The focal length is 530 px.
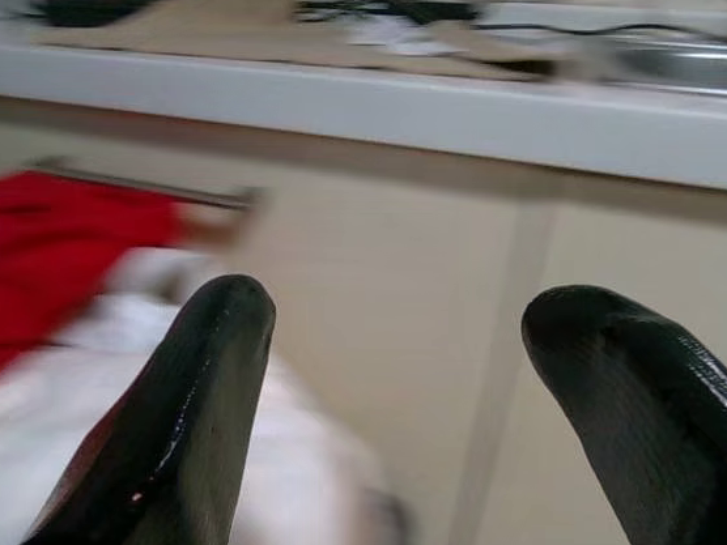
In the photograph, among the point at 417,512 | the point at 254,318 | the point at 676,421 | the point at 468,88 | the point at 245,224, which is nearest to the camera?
the point at 676,421

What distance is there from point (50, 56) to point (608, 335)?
399mm

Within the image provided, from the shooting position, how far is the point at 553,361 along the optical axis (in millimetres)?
96

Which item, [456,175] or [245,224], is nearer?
[456,175]

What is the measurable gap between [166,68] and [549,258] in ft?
0.832

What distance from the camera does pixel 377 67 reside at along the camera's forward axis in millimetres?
314

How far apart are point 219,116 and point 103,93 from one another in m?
0.091

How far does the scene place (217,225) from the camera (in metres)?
0.370

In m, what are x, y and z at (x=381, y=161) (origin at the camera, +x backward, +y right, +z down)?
(-0.304, 0.010, -0.064)

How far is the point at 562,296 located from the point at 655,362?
2.7cm

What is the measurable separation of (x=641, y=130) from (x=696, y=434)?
21.6 centimetres

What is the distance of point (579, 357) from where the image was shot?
0.086 m

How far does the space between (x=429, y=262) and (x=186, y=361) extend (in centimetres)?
26.5

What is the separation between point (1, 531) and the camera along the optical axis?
16.4cm

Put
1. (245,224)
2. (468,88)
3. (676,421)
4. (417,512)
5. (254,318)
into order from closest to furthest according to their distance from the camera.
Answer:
(676,421), (254,318), (468,88), (245,224), (417,512)

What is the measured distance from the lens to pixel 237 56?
335 mm

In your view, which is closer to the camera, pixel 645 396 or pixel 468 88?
pixel 645 396

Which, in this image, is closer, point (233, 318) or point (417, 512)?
point (233, 318)

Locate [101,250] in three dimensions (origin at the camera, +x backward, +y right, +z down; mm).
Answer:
(-256, -128, -11)

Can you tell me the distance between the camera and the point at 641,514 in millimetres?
72

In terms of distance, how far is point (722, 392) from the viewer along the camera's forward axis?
63mm

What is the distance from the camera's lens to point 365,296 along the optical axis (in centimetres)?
35.4

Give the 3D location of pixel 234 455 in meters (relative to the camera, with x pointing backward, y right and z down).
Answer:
(-0.078, -0.019, 0.027)
